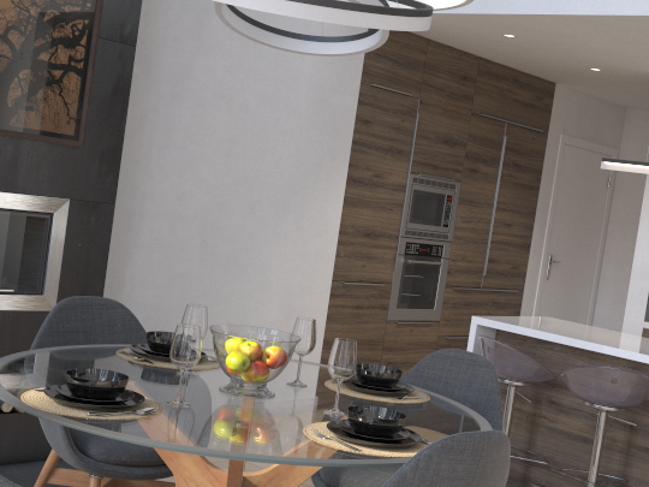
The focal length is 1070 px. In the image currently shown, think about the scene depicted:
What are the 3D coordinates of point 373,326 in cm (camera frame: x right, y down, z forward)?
(32, 55, 707)

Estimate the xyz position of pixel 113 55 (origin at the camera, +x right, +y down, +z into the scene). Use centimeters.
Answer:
(-95, -85, 497)

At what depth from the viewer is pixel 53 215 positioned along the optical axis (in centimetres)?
486

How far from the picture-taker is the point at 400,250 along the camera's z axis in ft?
23.5

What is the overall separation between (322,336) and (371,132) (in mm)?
1323

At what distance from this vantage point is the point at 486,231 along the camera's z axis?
25.8 feet

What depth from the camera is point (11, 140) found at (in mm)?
4669

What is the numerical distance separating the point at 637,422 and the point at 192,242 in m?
2.54

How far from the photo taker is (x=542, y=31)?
6.10m

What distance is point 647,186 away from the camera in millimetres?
7037

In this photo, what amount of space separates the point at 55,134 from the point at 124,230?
86 centimetres

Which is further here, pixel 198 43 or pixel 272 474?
pixel 198 43

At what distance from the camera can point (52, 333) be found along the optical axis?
3912mm

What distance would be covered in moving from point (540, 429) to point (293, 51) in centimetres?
303

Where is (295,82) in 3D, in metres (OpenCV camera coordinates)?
(-0.17, -0.93, 6.24)

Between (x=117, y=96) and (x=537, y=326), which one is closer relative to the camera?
(x=117, y=96)

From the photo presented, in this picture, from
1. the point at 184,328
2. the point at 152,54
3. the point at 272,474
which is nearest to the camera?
the point at 184,328

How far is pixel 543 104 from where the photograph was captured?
818 centimetres

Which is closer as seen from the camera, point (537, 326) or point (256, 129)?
point (537, 326)

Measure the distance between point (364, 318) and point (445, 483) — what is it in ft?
14.6

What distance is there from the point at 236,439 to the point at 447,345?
5.16 meters

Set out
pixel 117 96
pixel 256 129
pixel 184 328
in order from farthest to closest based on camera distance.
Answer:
pixel 256 129 > pixel 117 96 > pixel 184 328

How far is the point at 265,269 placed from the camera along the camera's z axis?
6.28m
